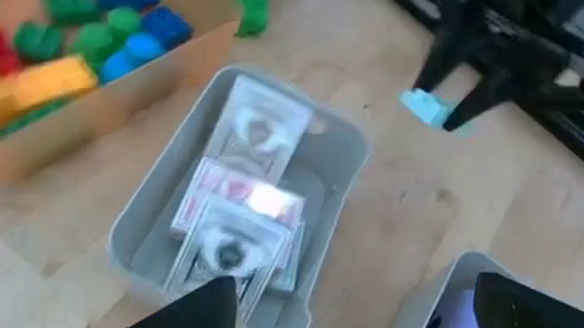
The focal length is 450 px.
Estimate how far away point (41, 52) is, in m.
0.373
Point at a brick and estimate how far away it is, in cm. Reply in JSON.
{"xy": [424, 108], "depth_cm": 32.1}
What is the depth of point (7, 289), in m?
0.310
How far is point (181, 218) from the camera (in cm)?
33.2
